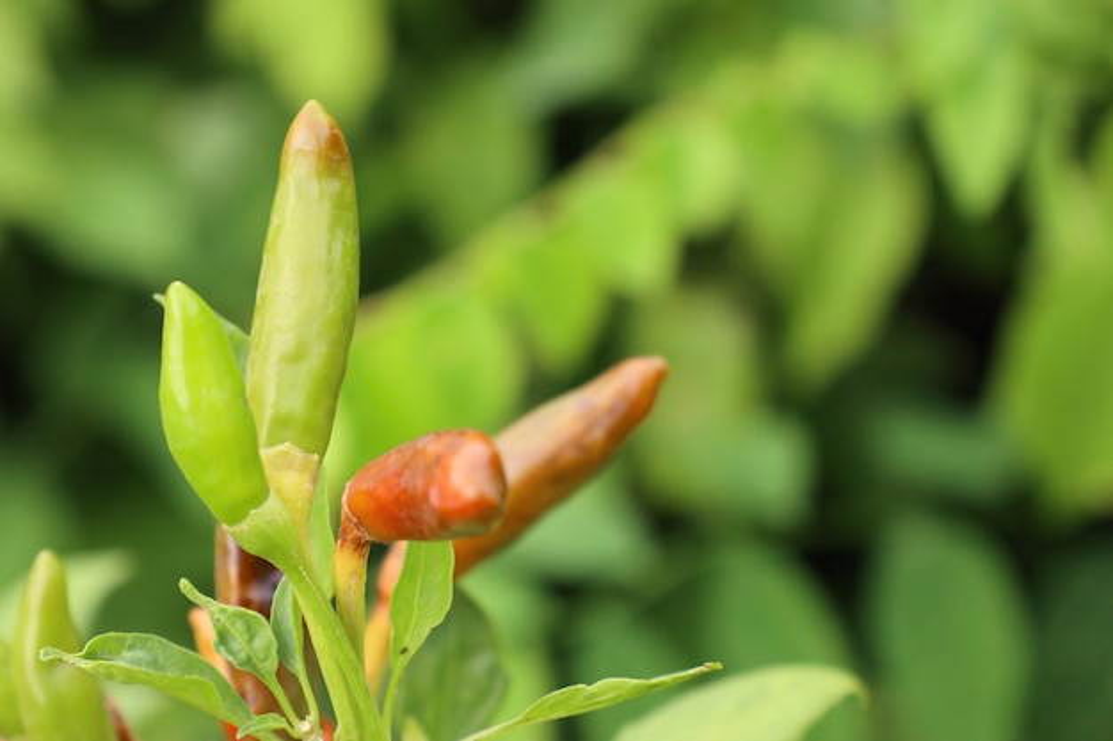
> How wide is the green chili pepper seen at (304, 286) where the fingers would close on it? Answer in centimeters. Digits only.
0.9
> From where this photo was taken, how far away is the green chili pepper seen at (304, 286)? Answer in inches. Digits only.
8.3
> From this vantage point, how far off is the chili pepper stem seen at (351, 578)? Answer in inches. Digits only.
8.3
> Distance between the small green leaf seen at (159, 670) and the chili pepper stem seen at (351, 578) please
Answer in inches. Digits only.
0.8
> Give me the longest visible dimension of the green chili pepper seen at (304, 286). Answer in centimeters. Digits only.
3.2
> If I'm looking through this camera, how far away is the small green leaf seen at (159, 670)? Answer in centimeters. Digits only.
20.8
